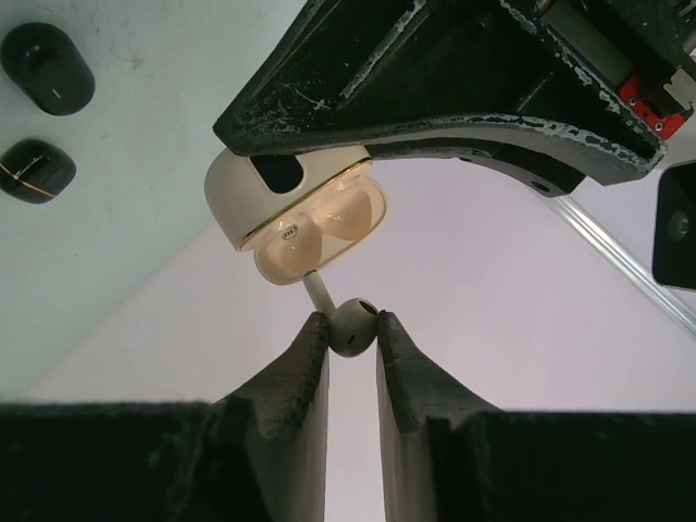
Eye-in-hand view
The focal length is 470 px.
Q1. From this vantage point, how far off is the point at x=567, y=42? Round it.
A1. 12 cm

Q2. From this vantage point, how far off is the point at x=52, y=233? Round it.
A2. 42 cm

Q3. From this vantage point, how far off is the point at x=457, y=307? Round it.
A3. 83 cm

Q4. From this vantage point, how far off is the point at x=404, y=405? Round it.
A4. 8 cm

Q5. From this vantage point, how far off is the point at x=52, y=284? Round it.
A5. 49 cm

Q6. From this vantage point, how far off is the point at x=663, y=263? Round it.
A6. 16 cm

